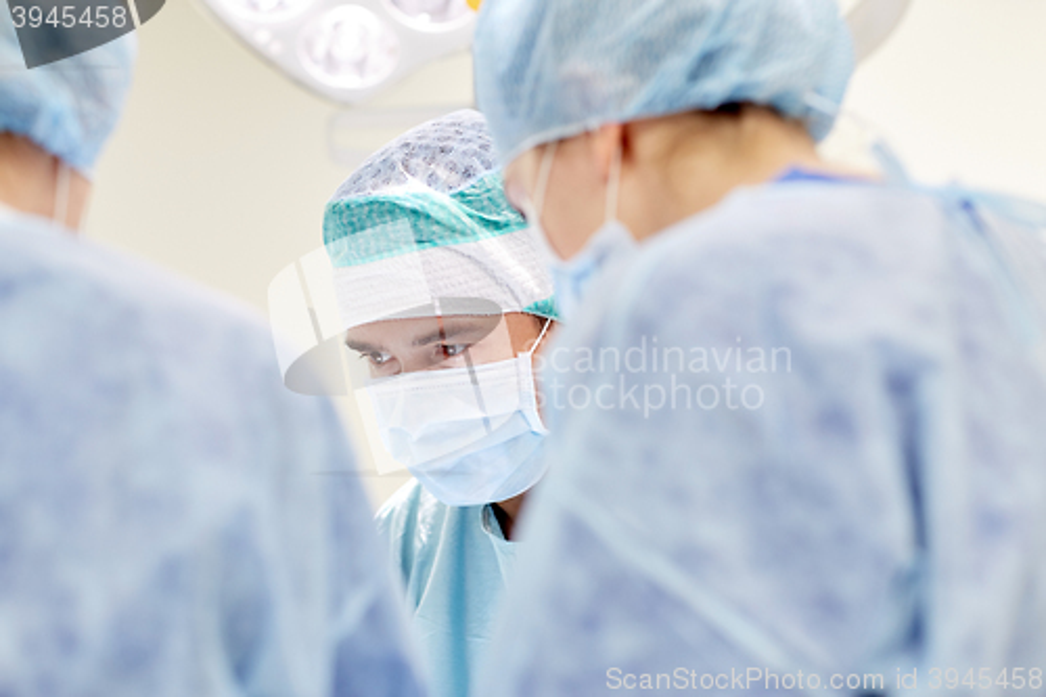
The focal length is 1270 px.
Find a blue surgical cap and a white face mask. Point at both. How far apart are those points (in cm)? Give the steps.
Blue surgical cap: at (431, 229), depth ~ 110.1 cm
White face mask: at (465, 430), depth ~ 111.0 cm
Offset in the image plane ~ 17.6 cm
Depth offset = 111.0 - 110.1 = 0.9 cm
Distance = sqrt(offset in the image plane**2 + depth offset**2) = sqrt(17.6**2 + 0.9**2) = 17.6 cm
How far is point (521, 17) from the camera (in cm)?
81.7
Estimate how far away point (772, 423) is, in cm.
64.9
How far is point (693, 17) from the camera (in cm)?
78.0
